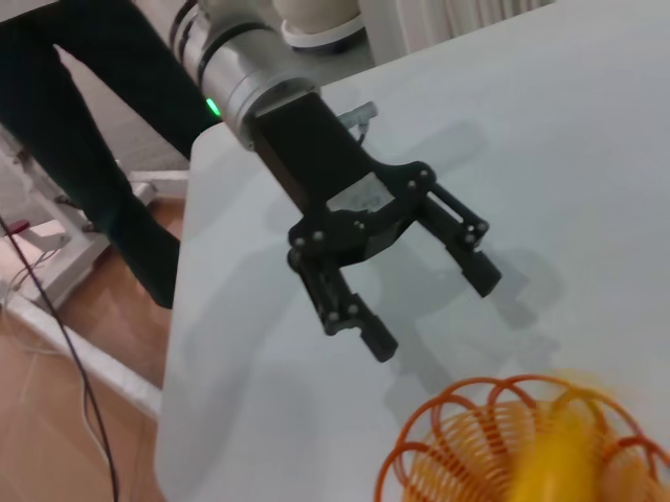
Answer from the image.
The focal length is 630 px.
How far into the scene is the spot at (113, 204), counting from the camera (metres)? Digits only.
1.345
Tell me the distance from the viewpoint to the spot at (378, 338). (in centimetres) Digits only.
30.7
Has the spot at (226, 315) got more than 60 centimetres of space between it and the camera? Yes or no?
No.
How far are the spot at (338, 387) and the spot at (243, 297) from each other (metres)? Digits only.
0.121
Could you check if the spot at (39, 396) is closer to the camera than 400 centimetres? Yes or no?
Yes.
